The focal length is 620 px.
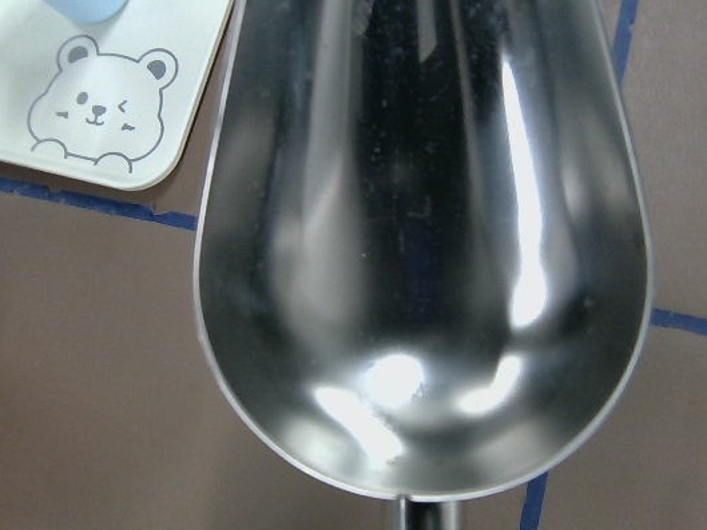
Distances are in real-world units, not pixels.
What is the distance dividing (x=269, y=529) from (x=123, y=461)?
98 mm

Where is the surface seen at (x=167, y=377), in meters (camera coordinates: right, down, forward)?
(-0.113, 0.069, 0.378)

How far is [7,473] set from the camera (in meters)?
0.380

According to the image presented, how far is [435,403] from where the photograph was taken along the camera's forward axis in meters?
0.179

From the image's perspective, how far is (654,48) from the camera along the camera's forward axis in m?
0.376

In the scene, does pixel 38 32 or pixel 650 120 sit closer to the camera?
pixel 650 120

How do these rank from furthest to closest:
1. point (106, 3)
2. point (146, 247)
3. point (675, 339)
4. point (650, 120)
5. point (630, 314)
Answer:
1. point (106, 3)
2. point (146, 247)
3. point (650, 120)
4. point (675, 339)
5. point (630, 314)

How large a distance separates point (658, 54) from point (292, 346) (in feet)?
1.040

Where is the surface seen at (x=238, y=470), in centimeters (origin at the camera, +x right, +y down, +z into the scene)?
(-6.7, 12.0, 35.8)

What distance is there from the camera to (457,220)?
0.193m

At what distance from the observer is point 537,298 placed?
0.190m

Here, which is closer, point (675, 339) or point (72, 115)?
point (675, 339)

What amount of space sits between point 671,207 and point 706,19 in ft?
0.405

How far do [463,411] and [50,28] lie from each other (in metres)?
0.423

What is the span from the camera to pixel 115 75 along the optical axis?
0.431 metres

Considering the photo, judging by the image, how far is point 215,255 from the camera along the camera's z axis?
19.5 cm

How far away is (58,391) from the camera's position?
15.23 inches

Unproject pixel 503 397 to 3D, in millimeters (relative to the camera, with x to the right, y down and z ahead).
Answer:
(44, 39, 181)

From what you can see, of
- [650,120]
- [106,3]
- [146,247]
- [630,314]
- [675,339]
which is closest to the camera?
[630,314]

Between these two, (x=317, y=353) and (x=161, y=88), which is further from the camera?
(x=161, y=88)

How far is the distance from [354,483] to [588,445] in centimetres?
21.6

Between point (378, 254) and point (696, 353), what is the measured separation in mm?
234

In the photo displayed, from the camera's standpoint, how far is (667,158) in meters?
0.360
